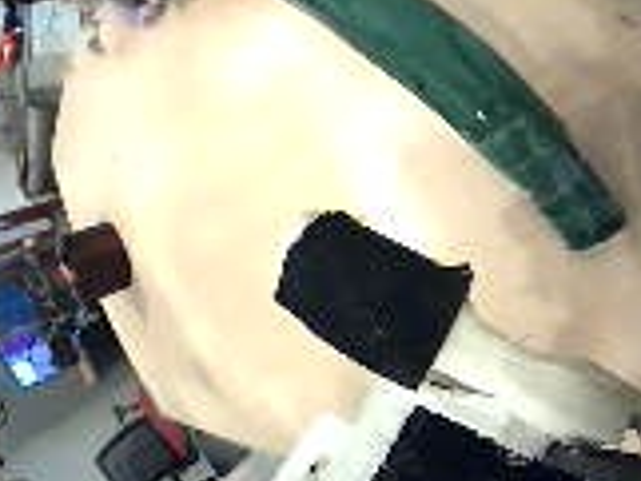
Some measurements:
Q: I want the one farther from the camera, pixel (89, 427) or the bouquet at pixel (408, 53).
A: pixel (89, 427)
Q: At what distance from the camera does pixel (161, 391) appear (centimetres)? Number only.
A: 58.2
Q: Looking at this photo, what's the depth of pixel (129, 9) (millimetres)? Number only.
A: 216
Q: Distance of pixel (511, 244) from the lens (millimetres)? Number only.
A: 142
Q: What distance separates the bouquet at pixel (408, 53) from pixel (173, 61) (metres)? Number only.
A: 0.243
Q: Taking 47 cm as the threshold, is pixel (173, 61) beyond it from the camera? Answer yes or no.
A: No.
